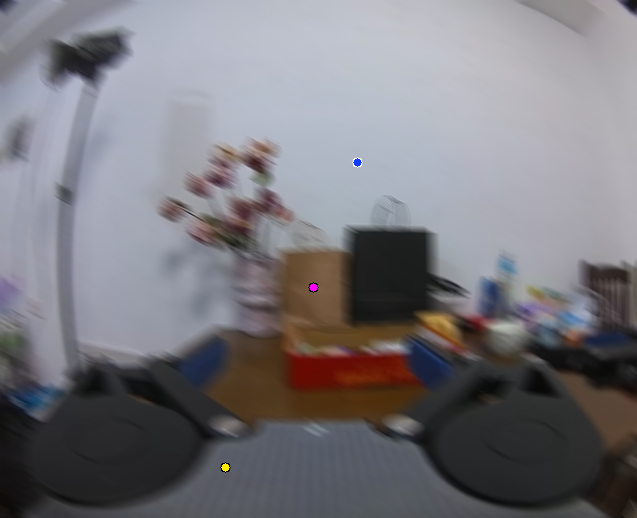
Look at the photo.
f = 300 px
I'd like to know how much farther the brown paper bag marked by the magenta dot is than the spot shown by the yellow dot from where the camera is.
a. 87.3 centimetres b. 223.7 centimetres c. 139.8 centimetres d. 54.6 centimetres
a. 87.3 centimetres
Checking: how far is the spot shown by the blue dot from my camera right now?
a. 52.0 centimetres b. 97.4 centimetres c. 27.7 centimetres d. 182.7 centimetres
b. 97.4 centimetres
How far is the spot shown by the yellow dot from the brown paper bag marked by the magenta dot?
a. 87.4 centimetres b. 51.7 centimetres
a. 87.4 centimetres
